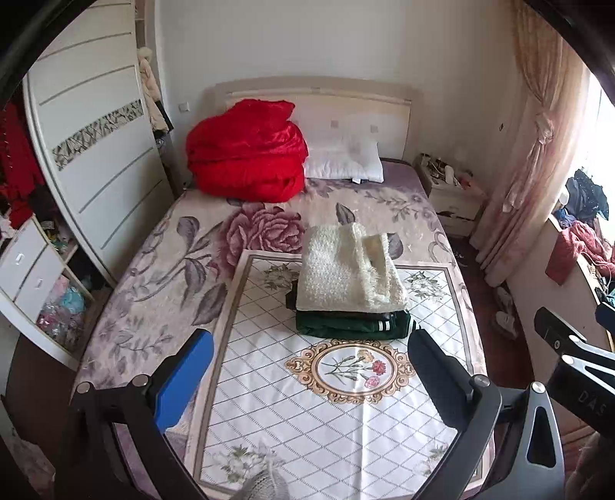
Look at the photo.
Question: Tell me how far into the scene the white patterned cloth at (x=338, y=403) sits, measured from the camera. No need to be exact.
Answer: Roughly 55 cm.

Question: Pick the farther one: the folded cream fuzzy garment at (x=348, y=278) or the red quilt at (x=246, y=157).
Answer: The red quilt.

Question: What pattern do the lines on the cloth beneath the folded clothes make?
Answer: The lines make a diamond-shaped lattice.

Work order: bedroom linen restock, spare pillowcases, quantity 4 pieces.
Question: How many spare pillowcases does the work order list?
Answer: The work order lists 4 pieces.

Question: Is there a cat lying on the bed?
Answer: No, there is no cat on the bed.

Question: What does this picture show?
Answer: A robot gripper is reaching over a bed in a bedroom, with folded clothes, bedding, a wardrobe and a curtained window in view.

